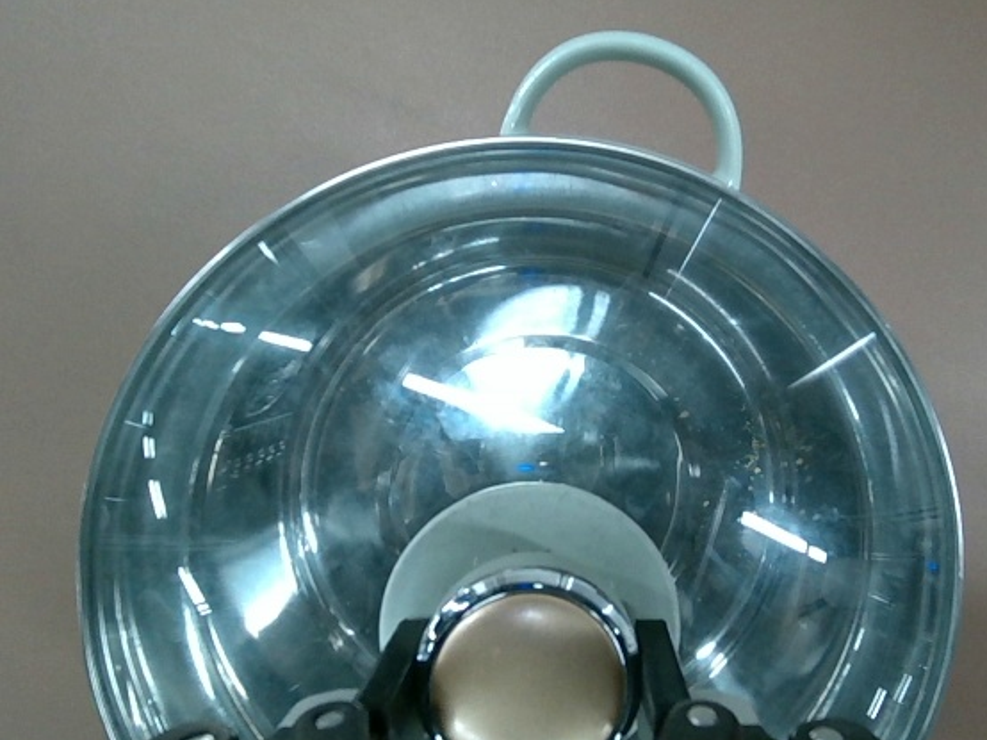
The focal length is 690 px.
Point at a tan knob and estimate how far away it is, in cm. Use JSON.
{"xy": [526, 694], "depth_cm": 13.3}
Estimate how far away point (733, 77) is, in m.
0.32
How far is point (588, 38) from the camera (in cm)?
19.5
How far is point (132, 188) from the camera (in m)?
0.31
